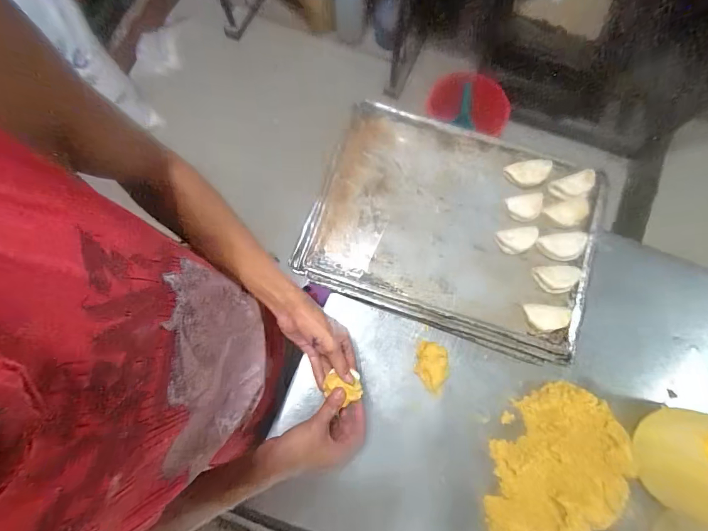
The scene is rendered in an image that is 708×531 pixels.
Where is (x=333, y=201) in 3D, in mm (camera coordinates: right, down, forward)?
(-35, -112, 635)

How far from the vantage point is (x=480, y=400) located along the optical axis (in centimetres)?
60.0

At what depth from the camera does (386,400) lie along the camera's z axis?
0.591 metres

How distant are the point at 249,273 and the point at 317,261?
0.163 meters

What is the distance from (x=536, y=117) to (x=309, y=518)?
176.3 cm

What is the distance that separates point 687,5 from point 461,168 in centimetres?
121.8

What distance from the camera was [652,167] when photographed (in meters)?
1.502

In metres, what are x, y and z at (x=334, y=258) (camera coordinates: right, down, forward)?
(-0.032, -0.011, 0.607)

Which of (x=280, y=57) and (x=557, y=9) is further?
(x=280, y=57)

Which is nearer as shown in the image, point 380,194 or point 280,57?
point 380,194

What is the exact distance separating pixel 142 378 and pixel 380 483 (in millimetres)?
468

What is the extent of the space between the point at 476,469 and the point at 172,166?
61.1cm

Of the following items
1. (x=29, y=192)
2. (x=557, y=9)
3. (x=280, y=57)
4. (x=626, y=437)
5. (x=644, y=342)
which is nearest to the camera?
(x=29, y=192)

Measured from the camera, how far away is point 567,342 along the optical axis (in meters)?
0.584

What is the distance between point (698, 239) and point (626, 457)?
159.0 cm

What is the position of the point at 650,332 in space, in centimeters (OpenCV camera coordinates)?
(50.1, 11.3, 61.8)

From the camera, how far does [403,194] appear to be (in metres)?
0.637

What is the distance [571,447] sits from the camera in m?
0.537

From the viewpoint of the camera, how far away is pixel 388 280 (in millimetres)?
604

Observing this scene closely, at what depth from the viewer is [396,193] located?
639 mm

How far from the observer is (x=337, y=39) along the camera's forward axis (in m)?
1.796

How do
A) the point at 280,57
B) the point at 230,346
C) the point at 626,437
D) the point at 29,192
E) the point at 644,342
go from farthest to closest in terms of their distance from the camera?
the point at 280,57 → the point at 644,342 → the point at 626,437 → the point at 230,346 → the point at 29,192

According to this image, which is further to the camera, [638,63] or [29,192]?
[638,63]
